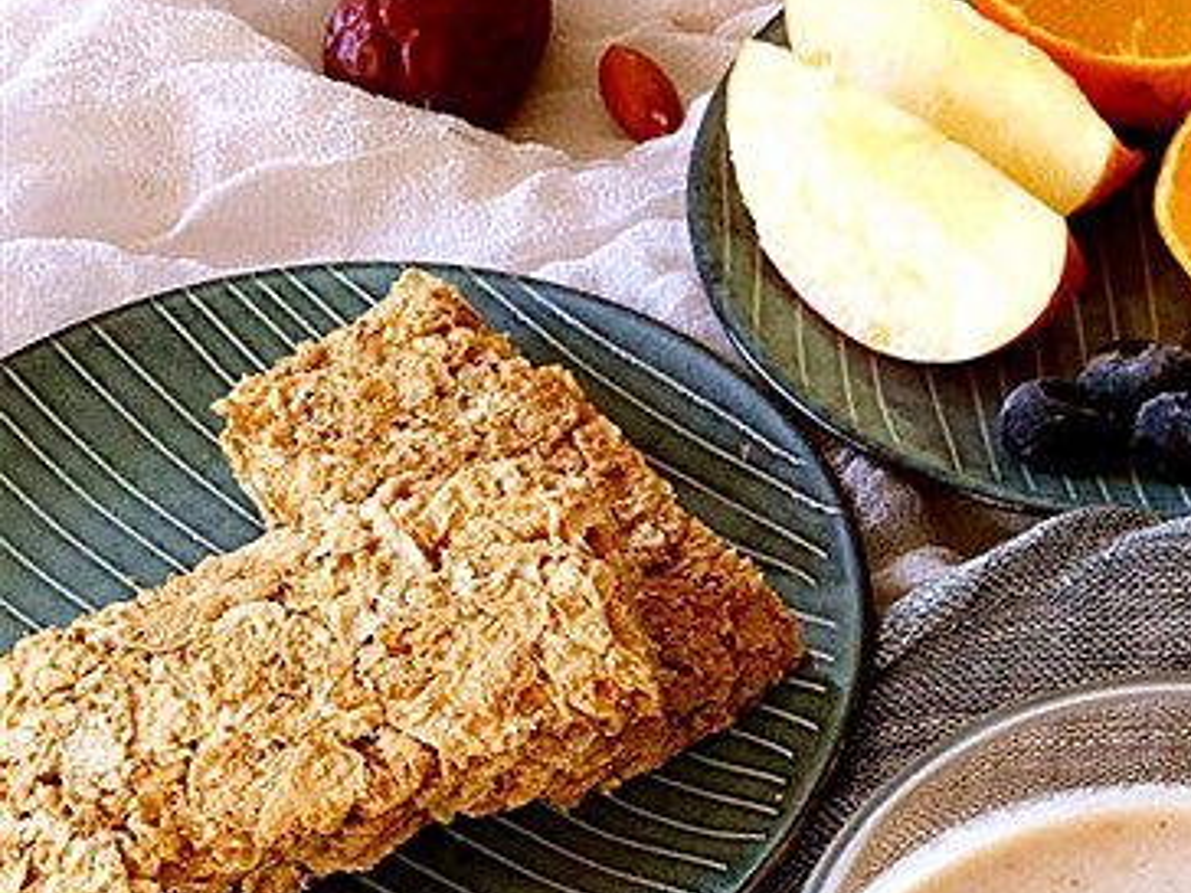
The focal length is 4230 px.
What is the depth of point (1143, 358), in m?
0.66
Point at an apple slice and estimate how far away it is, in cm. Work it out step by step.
Location: (888, 217)
Opposite edges: (728, 96), (1038, 322)
Apparent size = sqrt((1038 - 728)^2 + (322 - 96)^2) = 384 px
Physical size ≈ 6.1 cm
Distance = focal length * physical size / apparent size = 4230 * 6.1 / 384 = 67.2 cm
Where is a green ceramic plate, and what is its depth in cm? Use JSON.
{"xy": [1173, 309], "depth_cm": 68.3}
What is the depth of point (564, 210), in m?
0.71
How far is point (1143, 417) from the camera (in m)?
0.65
